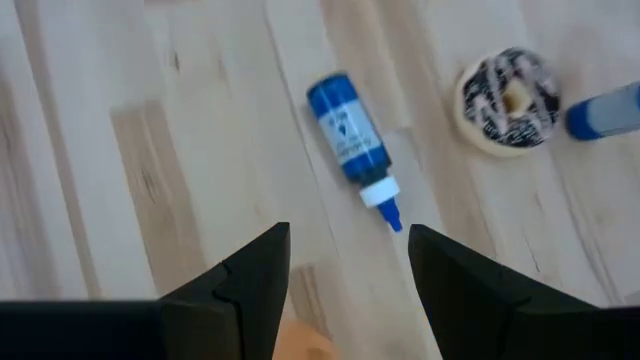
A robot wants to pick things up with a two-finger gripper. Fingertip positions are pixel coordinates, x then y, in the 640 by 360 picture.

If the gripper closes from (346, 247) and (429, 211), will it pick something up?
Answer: No

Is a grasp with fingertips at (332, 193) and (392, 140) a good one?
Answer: Yes

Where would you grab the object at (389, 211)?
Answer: [[325, 175], [389, 144]]

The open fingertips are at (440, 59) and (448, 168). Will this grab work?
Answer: No

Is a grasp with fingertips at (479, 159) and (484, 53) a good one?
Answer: Yes

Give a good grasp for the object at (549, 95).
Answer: [[469, 60], [519, 157]]

